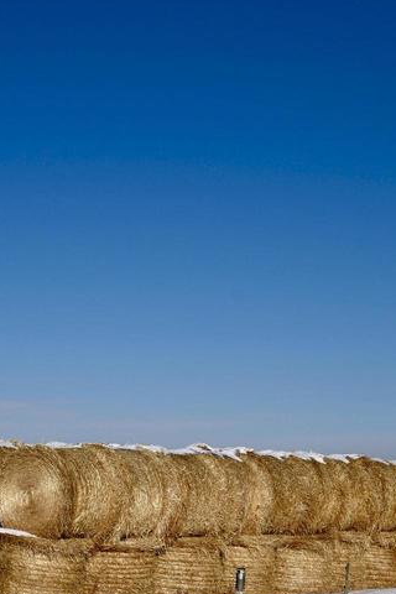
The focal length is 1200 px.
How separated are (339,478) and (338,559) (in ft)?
4.16

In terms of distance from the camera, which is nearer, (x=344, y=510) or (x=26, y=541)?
(x=26, y=541)

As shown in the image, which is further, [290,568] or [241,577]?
[290,568]

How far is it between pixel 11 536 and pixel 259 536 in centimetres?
400

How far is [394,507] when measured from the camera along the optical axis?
1969cm

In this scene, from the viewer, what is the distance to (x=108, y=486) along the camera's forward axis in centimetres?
1619

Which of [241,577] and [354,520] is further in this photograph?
[354,520]

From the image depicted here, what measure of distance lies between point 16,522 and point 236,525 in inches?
136

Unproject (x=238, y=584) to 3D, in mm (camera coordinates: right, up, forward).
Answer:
(512, -3679, 15244)

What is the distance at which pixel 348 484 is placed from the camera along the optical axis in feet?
62.4

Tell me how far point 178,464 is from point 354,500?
341 centimetres

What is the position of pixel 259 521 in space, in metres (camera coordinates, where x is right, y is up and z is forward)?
(0.91, -3.37, 17.90)

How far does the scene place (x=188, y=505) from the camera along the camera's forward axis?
17.0 metres

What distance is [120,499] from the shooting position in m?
16.2

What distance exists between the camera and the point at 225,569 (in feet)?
57.2

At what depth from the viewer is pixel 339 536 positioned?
1892 centimetres

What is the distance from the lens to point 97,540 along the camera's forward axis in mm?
16257

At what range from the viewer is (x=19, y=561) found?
15.7m

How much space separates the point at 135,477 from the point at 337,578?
164 inches

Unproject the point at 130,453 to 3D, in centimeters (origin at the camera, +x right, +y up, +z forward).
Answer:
(-95, -222, 1689)

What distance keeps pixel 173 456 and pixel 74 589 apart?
8.24ft
